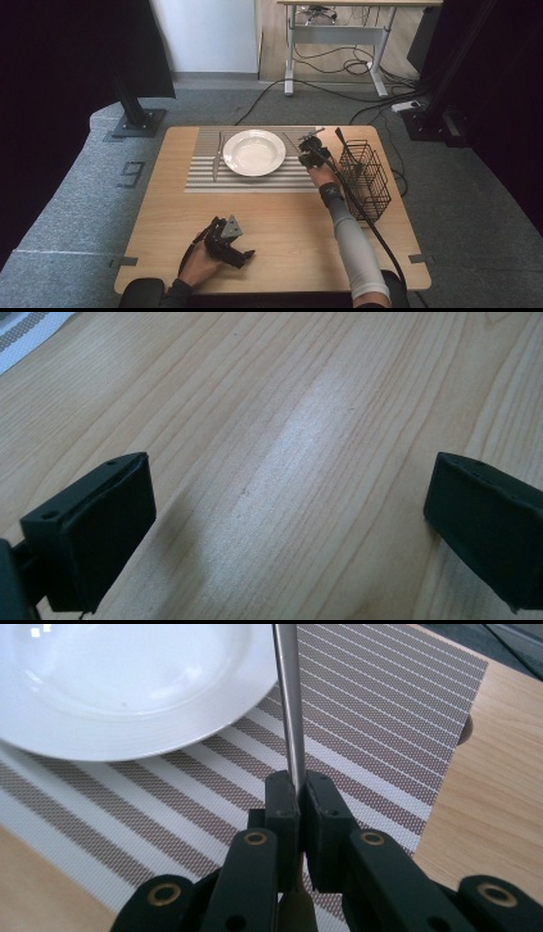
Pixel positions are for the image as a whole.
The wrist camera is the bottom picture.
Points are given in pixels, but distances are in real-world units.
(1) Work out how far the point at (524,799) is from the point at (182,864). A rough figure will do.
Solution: about 23 centimetres
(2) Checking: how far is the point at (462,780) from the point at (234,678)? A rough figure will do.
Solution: about 17 centimetres
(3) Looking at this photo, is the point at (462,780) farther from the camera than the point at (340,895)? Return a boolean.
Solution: true
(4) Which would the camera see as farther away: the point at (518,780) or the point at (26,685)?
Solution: the point at (518,780)
